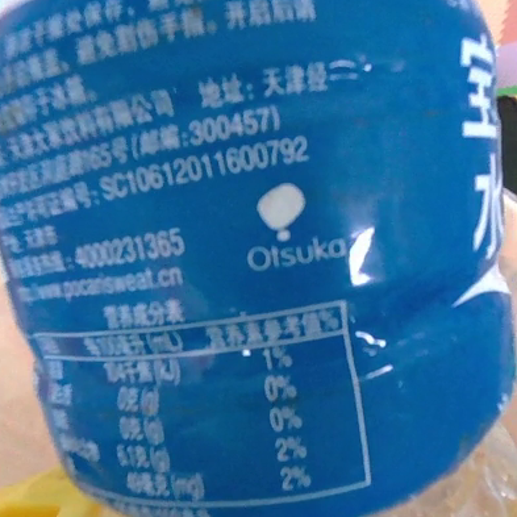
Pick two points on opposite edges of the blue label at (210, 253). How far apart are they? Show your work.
True span ≈ 6.3 cm
Endpoints: (5, 267), (501, 234)
Apparent span = √((501 − 5)² + (267 − 234)²) = 497 px
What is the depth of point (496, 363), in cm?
6.6
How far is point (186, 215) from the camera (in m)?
0.05
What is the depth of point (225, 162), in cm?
5.2
